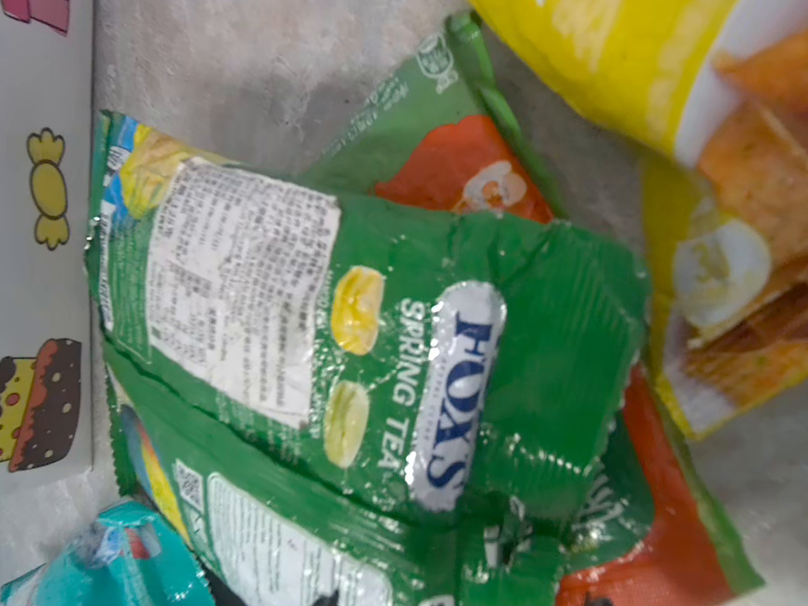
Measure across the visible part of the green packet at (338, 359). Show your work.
Real size: about 5.7 cm
Edges: (310, 476), (378, 199)
Size in the image = sqrt((378 - 310)^2 + (476 - 199)^2) = 285 px
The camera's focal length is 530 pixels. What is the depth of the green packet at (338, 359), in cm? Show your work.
Distance = focal length * real size / size in the image = 530 * 5.7 / 285 = 10.6 cm
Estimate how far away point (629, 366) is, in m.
0.091
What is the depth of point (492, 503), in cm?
10.5
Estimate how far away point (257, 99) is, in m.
0.173
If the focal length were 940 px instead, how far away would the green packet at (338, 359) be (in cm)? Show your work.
Distance = focal length * real size / size in the image = 940 * 5.7 / 285 = 18.8 cm
